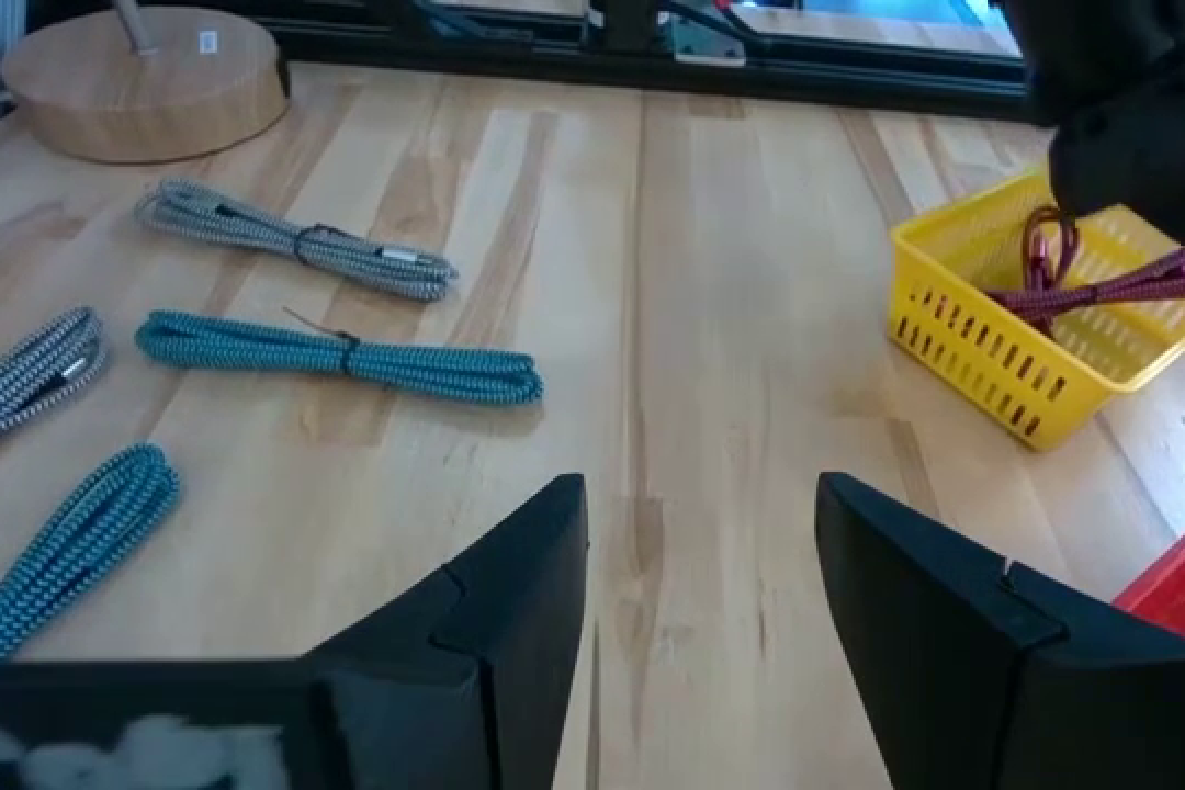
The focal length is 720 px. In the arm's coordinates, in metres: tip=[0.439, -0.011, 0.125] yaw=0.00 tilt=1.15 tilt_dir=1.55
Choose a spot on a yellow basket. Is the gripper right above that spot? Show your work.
Yellow basket: at (1041, 382)
Going straight down, the gripper lands at: (666, 786)
Gap right in the picture ≈ 0.149 m
Gap up in the picture ≈ 0.137 m
Picture right, in the arm's axes = (cos(yaw), sin(yaw)) = (cos(0.00), sin(0.00)) = (1.000, 0.000)
Picture up, in the arm's axes = (-sin(yaw), cos(yaw)) = (0.000, 1.000)
Move = gap right × picture right + gap up × picture up = 0.149 × (1.000, 0.000) + 0.137 × (0.000, 1.000) = (0.149, 0.137) m
Goal = tip + move = (0.439, -0.011) + (0.149, 0.137) = (0.588, 0.126) m
Length of the move = √(0.149² + 0.137²) = 0.202 m
Lined up (within 0.02 m)? 0.202 ≥ 0.02, so no
